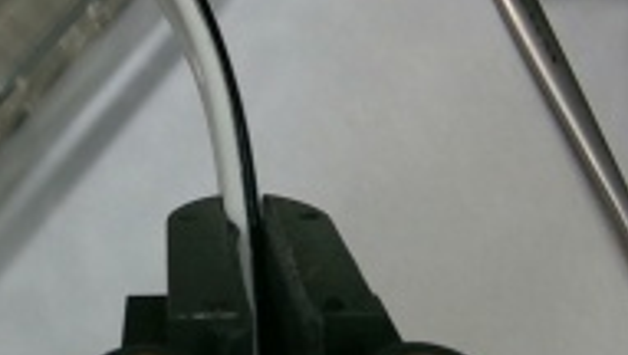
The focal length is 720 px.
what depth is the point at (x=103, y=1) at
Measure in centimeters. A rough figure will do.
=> 18cm or so.
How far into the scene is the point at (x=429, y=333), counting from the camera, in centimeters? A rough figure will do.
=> 21cm.
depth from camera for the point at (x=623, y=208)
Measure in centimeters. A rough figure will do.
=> 23cm, roughly.
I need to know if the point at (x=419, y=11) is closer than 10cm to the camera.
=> nope
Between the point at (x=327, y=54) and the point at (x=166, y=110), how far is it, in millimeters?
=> My estimate is 54mm.
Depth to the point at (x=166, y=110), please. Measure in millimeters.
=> Around 204mm.
